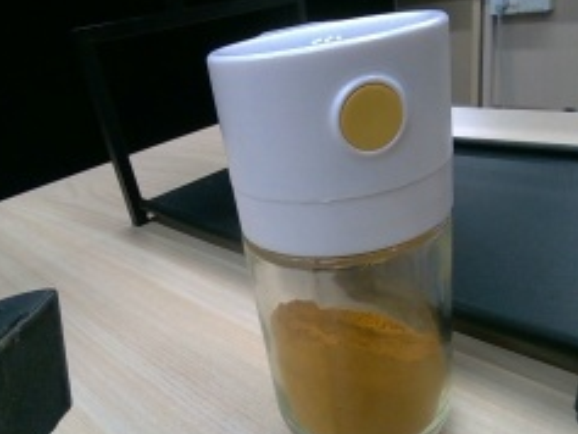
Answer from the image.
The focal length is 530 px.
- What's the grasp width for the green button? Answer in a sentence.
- I can't see the green button here.
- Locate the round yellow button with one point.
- (x=371, y=115)
